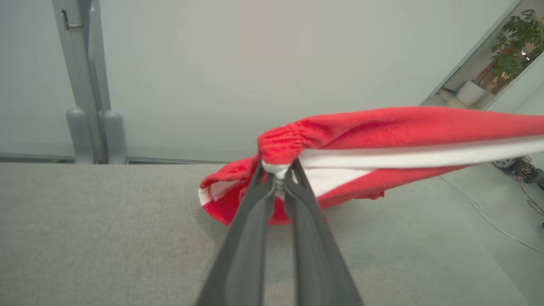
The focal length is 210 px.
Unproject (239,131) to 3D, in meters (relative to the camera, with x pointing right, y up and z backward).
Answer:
(-0.095, 0.043, -0.604)

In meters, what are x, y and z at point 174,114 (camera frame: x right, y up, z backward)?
(-0.242, 0.079, -0.508)

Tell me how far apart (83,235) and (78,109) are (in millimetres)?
367

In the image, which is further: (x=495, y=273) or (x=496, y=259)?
(x=496, y=259)

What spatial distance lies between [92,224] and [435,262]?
48.2cm

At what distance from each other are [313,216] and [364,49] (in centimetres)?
55.8

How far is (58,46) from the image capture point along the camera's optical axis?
33.6 cm

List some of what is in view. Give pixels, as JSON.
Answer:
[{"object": "garment", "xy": [382, 127]}]

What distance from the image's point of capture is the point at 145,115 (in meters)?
0.490

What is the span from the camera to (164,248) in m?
0.207

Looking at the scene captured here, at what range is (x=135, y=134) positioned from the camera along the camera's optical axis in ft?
1.708

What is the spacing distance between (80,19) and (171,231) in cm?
38.6

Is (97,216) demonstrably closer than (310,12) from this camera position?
Yes

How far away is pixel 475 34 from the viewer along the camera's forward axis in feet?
1.810

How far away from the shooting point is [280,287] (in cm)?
21.7

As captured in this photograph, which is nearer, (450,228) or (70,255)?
(70,255)

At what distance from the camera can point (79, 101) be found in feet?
1.361

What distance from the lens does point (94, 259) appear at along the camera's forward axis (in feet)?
0.588
